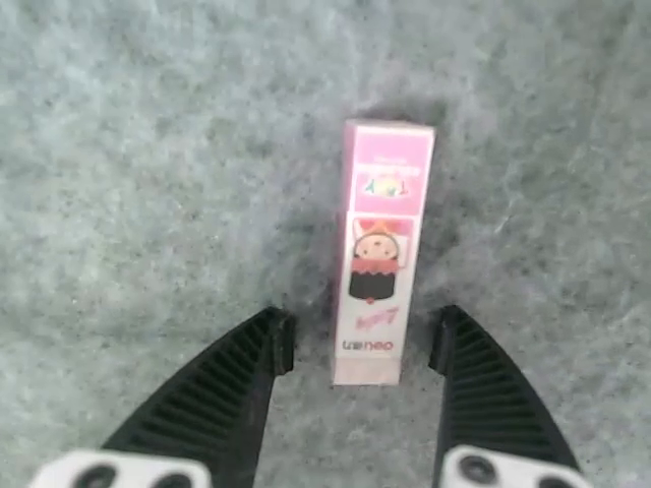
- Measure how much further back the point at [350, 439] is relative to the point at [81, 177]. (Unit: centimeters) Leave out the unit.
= 3.1
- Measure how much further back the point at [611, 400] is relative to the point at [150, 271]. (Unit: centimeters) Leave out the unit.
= 2.2
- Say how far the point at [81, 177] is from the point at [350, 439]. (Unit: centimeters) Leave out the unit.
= 10.1
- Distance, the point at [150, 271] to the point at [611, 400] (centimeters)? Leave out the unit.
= 13.6
